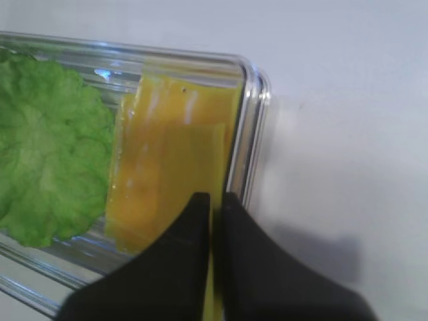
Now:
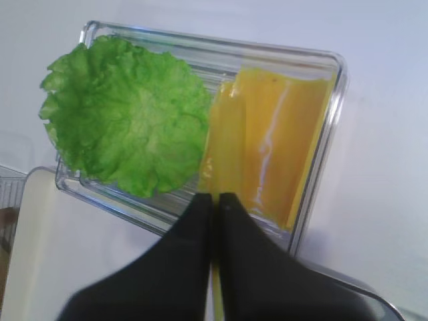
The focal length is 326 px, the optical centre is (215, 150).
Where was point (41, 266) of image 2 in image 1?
out of view
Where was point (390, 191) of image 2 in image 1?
[340, 222]
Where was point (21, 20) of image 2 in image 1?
out of view
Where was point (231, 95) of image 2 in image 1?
[131, 113]
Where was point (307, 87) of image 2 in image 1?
[217, 100]
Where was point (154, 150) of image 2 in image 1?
[50, 186]
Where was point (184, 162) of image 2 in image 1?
[88, 199]
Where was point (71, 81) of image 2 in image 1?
out of view
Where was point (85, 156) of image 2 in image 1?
out of view
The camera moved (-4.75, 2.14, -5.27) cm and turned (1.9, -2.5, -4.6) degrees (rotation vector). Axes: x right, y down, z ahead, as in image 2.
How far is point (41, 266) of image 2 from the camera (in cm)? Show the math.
Match in image 1: out of view, so can't triangulate
Depth: about 36.6 cm
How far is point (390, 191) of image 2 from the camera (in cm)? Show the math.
Match in image 1: (340, 222)
Lens distortion: small
Without the rotation = (340, 222) rotated by (-1.9, 2.5, 4.6) degrees = (351, 245)
Disparity in y = 245 - 191 = 54 px
Pixels from centre = 245 - 150 = 95 px
Depth = (focal length * move down - pixels from centre * move ahead) / disparity = (326 * 2.14 - 95 * (-5.27)) / 54 = (697.64 - (-500.65)) / 54 = 1198.29 / 54 = 22.2 cm
